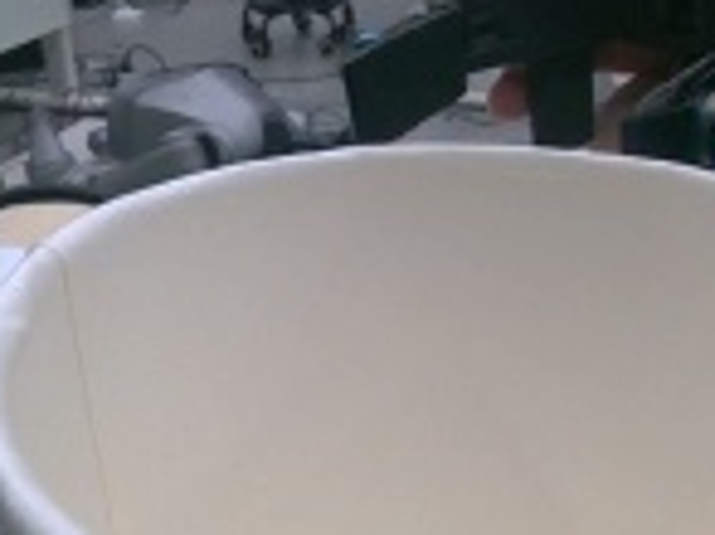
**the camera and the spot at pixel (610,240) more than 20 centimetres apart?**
no

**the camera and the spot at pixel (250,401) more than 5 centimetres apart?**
yes

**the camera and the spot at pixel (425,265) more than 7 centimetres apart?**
yes

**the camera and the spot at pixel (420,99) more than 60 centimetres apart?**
no

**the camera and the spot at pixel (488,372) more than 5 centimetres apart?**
yes

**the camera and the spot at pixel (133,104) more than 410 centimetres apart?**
no

